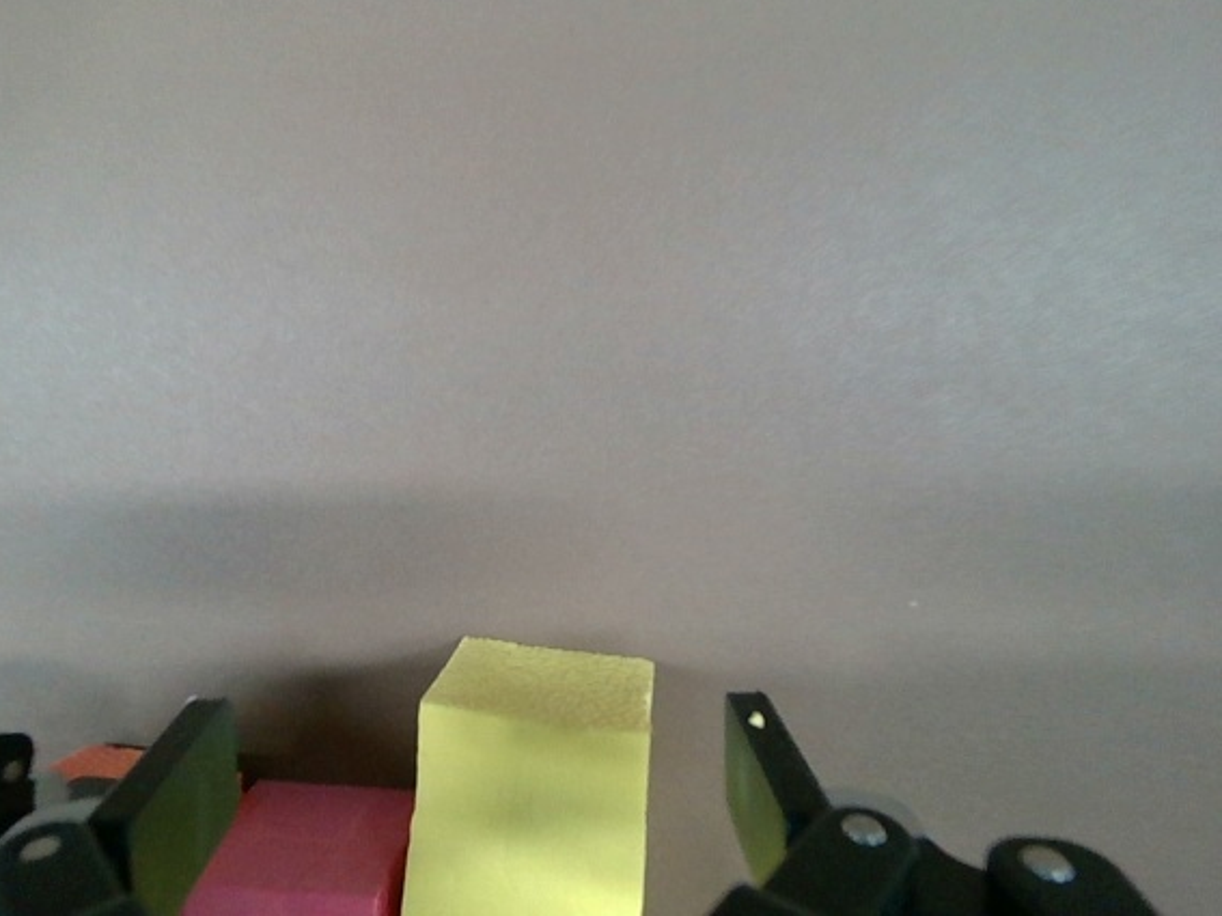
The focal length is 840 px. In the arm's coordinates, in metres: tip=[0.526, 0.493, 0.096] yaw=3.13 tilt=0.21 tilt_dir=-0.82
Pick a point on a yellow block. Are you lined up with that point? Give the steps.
Yellow block: at (535, 776)
Going straight down, the gripper lands at: (544, 604)
Offset right in the image ≈ 0.005 m
Offset up in the image ≈ -0.028 m
Image right, in the arm's axes = (cos(yaw), sin(yaw)) = (cos(3.13), sin(3.13)) = (-1.000, 0.012)
Image up, in the arm's axes = (-sin(yaw), cos(yaw)) = (-0.012, -1.000)
Move = offset right × image right + offset up × image up = 0.005 × (-1.000, 0.012) + (-0.028) × (-0.012, -1.000) = (-0.005, 0.028) m
Goal = tip + move = (0.526, 0.493) + (-0.005, 0.028) = (0.521, 0.521) m
Distance to move = √((-0.005)² + 0.028²) = 0.028 m
Lined up (within 0.02 m)? 0.028 ≥ 0.02, so no
